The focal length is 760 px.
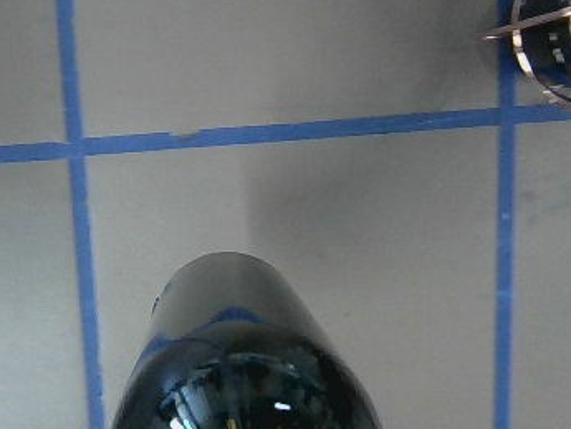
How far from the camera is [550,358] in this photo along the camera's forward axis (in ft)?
1.562

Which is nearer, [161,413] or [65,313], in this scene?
[161,413]

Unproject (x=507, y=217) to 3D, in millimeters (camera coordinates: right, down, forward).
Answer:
(128, 2, 460)

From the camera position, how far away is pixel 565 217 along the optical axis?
46.3cm

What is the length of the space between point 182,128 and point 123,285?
0.098 meters

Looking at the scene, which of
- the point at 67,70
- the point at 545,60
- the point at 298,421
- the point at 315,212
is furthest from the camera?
the point at 315,212

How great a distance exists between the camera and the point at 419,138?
447 mm

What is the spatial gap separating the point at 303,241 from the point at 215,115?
89 millimetres

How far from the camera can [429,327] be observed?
0.465 meters

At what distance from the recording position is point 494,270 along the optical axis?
18.26 inches

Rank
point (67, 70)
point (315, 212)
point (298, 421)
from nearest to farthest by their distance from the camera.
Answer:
point (298, 421) → point (67, 70) → point (315, 212)

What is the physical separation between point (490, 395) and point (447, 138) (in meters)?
0.158

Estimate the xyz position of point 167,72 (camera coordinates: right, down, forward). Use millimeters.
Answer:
(-66, -80, 425)

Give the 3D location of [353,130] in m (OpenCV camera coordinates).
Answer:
(0.038, -0.048, 0.442)

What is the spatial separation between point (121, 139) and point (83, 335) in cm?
11.8

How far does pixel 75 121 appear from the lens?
423mm

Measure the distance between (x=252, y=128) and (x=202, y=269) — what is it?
13.2cm

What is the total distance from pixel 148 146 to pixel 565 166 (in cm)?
23.9

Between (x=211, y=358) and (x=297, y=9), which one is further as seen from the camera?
(x=297, y=9)

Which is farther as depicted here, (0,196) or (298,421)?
(0,196)

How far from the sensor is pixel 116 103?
16.71 inches

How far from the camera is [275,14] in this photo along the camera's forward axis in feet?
1.400

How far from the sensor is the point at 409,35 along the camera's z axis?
1.433 ft
